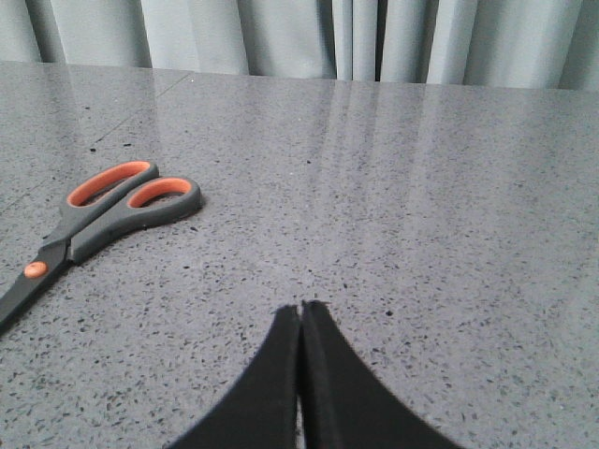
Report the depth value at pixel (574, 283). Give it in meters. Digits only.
0.238

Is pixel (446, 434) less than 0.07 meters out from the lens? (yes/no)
no

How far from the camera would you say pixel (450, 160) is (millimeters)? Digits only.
374

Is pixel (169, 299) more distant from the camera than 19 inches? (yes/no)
no

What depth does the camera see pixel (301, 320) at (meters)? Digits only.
0.104

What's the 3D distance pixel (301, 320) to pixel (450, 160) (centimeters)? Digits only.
30.4

